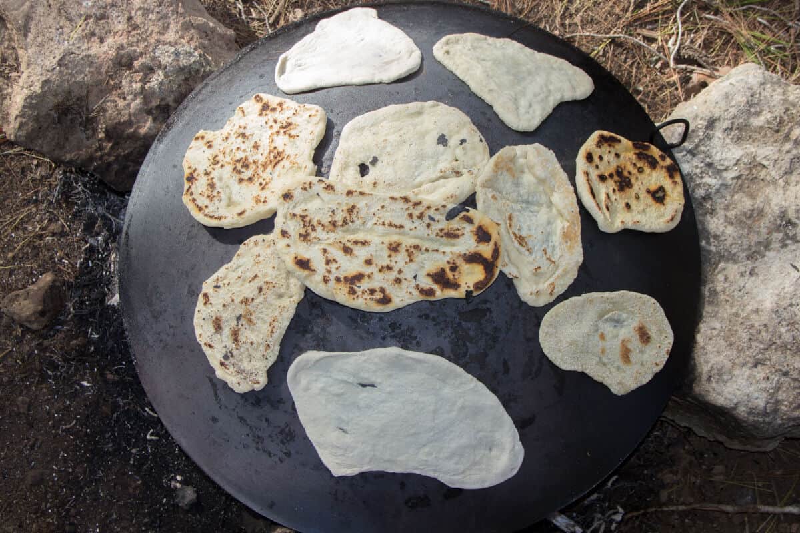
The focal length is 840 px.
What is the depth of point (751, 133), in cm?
89.4
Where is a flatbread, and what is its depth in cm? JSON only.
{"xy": [403, 416], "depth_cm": 70.6}
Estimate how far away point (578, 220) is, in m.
0.732
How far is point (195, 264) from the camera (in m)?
0.757
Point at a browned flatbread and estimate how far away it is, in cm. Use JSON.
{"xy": [628, 184], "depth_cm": 76.2}
